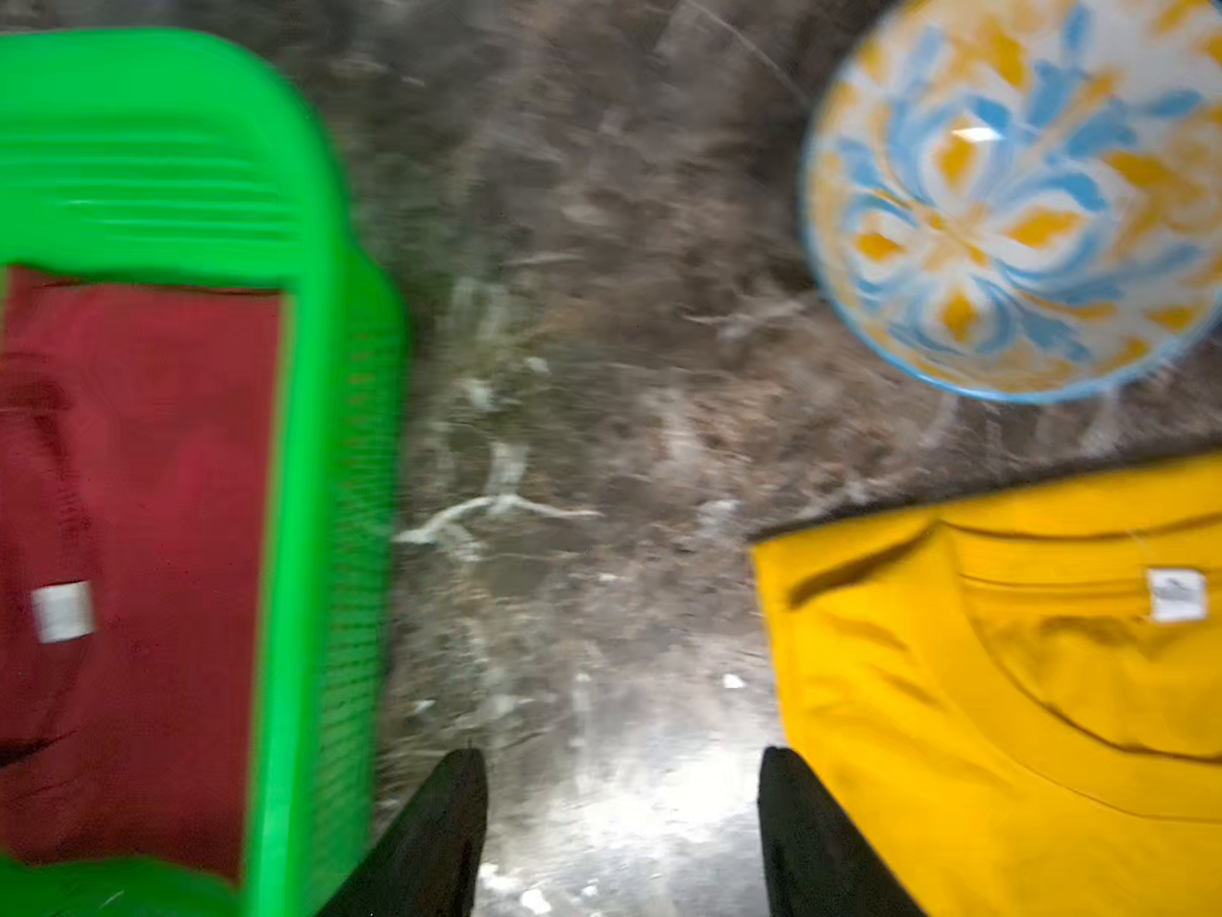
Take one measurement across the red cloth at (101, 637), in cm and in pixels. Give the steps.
Actual size: about 27.2 cm
Edges: (87, 858), (126, 284)
Size in the image = sqrt((126 - 87)^2 + (858 - 284)^2) = 575 px
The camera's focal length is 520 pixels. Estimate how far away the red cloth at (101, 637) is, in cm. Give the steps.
Distance = focal length * actual size / size in the image = 520 * 27.2 / 575 = 24.6 cm
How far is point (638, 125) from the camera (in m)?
0.23
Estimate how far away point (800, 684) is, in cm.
20.7
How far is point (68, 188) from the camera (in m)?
0.22
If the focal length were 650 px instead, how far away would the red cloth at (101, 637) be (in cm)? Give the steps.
Distance = focal length * actual size / size in the image = 650 * 27.2 / 575 = 30.7 cm
